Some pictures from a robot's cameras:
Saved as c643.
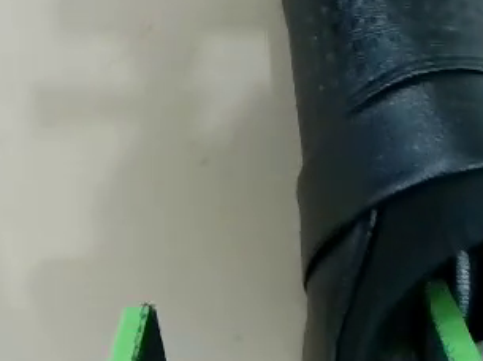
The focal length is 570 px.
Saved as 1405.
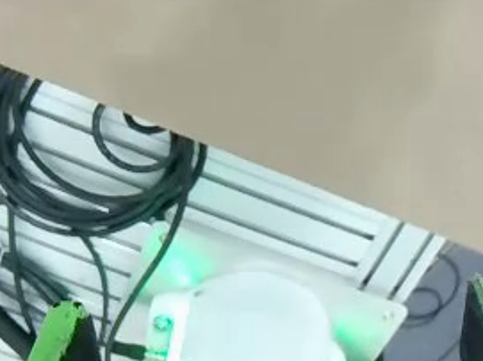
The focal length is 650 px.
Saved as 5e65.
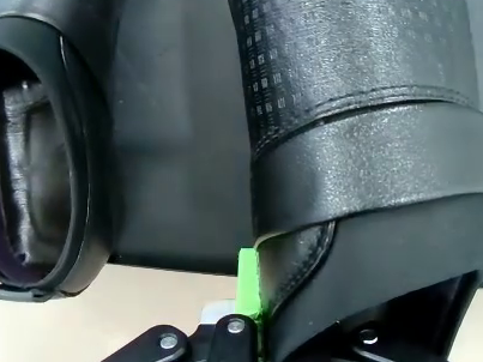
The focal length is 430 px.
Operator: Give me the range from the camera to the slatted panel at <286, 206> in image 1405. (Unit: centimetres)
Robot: 52.5 cm.
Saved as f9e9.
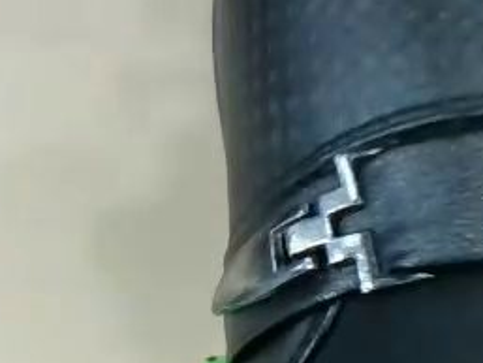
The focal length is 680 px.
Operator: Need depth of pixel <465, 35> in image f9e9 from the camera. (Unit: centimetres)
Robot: Maybe 10.2 cm.
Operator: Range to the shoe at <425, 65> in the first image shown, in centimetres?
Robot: Looks like 11.6 cm.
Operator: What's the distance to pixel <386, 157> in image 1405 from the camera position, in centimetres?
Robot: Approximately 34.6 cm.
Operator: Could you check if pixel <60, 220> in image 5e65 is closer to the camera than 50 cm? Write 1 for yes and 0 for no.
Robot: 1
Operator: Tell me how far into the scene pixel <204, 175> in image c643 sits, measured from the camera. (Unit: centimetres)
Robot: 19.5 cm.
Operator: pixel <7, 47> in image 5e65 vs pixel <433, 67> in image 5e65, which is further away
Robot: Pixel <7, 47> in image 5e65 is deeper.
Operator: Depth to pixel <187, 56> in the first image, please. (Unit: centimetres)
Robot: I'd say 18.3 cm.
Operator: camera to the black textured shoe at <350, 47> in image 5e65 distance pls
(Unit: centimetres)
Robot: About 8.7 cm from the camera.
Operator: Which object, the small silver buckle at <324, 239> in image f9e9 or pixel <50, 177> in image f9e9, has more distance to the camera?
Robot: Looks like pixel <50, 177> in image f9e9.
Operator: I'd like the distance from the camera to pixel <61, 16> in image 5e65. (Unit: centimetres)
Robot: About 15.5 cm from the camera.
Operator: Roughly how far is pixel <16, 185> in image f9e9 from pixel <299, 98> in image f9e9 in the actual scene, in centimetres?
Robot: Somewhere around 22.9 cm.
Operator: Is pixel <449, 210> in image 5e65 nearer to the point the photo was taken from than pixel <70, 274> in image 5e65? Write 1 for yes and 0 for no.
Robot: 1
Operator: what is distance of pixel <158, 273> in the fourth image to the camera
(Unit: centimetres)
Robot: Roughly 31.6 cm.
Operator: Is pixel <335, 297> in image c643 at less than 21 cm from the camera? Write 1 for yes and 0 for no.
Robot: 1
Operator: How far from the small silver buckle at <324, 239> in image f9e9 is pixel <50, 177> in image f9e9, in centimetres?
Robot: Estimated: 23.3 cm.
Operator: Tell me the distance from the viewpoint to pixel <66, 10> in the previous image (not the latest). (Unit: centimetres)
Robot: 15.8 cm.
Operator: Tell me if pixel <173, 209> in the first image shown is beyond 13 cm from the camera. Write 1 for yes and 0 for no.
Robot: 1
